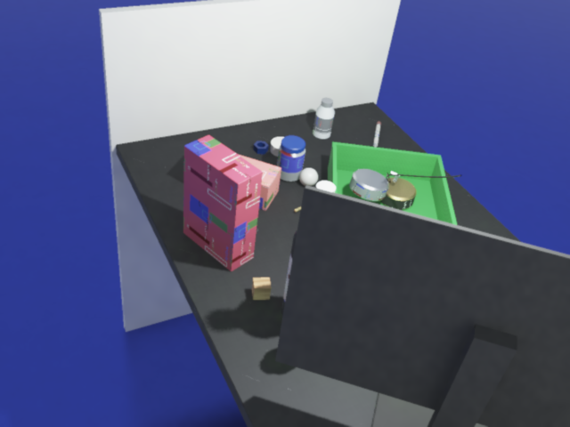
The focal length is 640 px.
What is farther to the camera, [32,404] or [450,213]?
[32,404]

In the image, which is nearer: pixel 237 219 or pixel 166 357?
pixel 237 219

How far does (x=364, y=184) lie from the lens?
1389 mm

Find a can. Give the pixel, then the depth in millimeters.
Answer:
[369,185], 1391 millimeters

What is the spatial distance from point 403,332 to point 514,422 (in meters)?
0.230

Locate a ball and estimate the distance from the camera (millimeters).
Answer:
[308, 177], 1463 millimeters

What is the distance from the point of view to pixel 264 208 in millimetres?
1405

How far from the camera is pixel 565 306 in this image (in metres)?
0.785

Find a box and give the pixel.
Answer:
[221,201]

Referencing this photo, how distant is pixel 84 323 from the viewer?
6.519 feet

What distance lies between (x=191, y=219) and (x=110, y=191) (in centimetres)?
131.0

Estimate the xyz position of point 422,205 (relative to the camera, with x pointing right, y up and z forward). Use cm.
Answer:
(32.0, 2.0, 148.2)

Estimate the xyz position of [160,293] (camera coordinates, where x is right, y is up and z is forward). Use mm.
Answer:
(-379, -243, 1940)

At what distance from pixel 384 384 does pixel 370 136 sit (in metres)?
0.859

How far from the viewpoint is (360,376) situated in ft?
3.205

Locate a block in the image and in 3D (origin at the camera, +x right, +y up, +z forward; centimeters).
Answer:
(261, 288), at (-4.4, -14.0, 118.6)

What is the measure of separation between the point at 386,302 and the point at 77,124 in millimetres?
2272

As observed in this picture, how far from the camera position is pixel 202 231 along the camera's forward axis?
1266mm

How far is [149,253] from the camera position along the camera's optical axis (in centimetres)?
181.4

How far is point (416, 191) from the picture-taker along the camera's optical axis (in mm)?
1466

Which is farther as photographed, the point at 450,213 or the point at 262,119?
the point at 262,119
